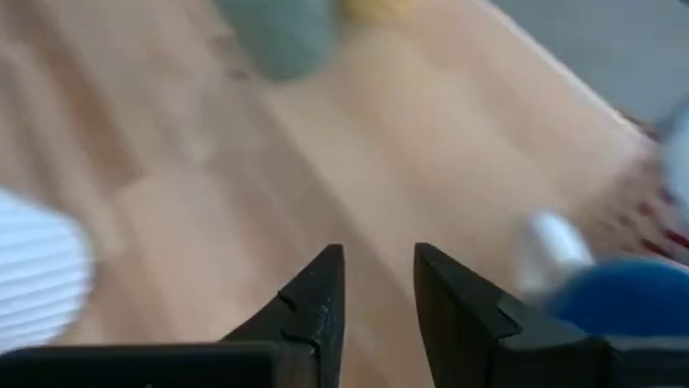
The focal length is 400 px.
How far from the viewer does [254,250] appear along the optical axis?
32.5cm

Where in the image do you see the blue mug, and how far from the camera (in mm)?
(634, 309), 160 mm

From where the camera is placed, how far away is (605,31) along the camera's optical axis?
1353 mm

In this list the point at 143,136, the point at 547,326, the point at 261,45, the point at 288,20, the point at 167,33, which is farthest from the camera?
the point at 167,33

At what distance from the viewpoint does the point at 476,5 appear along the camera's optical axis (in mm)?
333

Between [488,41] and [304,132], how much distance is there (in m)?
0.165

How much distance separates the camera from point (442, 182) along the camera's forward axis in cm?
28.4

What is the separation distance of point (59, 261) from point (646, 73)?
5.269 ft

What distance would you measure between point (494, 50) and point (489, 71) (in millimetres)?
21

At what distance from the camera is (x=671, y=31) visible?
1335 mm

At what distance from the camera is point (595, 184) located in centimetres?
27.3

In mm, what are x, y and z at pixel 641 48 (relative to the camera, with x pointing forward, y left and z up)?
(1318, -987, 483)

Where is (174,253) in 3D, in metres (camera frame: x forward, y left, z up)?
(0.329, 0.140, -0.049)

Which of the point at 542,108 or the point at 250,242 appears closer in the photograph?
the point at 542,108

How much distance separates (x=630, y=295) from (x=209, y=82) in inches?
14.42

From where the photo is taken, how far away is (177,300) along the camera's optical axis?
31.6cm

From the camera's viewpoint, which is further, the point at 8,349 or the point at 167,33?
the point at 167,33

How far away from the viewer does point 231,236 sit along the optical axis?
1.085ft
